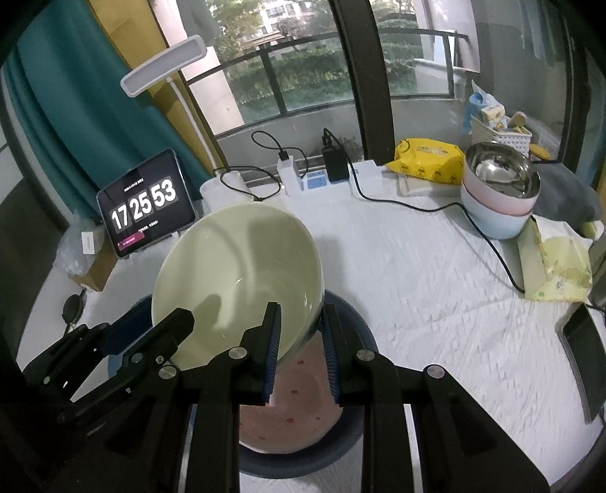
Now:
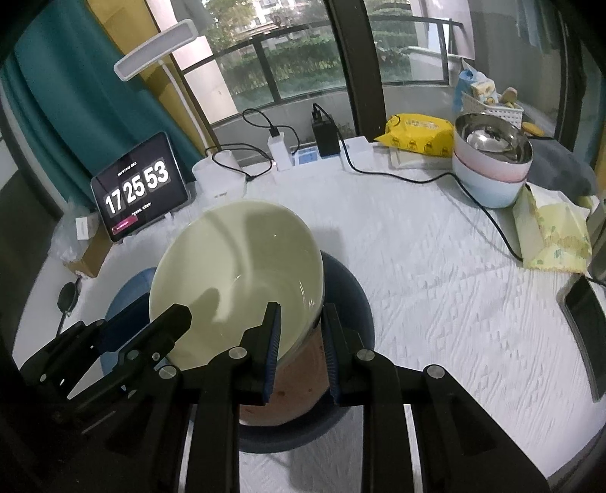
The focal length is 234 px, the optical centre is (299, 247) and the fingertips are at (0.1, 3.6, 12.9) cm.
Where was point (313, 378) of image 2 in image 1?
[321, 406]
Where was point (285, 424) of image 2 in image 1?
[293, 453]
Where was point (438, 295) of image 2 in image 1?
[442, 328]
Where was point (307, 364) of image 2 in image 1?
[314, 392]
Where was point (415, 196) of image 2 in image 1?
[423, 225]
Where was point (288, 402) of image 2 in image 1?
[296, 431]
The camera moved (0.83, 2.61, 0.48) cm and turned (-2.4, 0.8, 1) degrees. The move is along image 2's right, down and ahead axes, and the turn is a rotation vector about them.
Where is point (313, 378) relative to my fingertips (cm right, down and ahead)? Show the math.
In image 1: (321, 406)
Lens distortion: too large to triangulate
Depth ≈ 18.4 cm
Right of the camera ≈ 1.2 cm
Down from the camera ≈ 11.6 cm
Offset = (right, down, depth) - fingertips = (1.2, 11.6, 18.4) - (0.1, 3.6, 12.9) = (1.1, 8.0, 5.5) cm
If I closed now, would that point be between the fingertips? no
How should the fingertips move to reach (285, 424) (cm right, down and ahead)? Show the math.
In image 1: (293, 453)
Lens distortion: too large to triangulate
Depth ≈ 12.1 cm
Right of the camera ≈ -1.0 cm
Down from the camera ≈ 11.6 cm
Offset = (right, down, depth) - fingertips = (-1.0, 11.6, 12.1) - (0.1, 3.6, 12.9) = (-1.1, 8.0, -0.8) cm
If I closed now, would that point be between the fingertips? no
